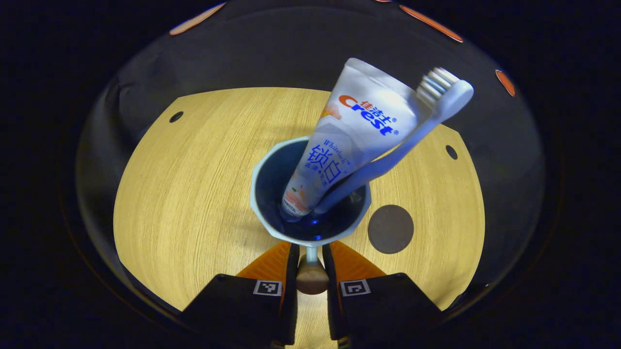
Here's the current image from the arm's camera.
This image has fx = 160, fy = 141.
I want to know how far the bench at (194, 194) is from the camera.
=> 23.9 cm.
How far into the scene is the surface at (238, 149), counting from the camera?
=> 28.6 cm.
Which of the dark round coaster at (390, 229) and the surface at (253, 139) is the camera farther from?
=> The surface at (253, 139).
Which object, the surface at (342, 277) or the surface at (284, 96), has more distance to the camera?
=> The surface at (284, 96).
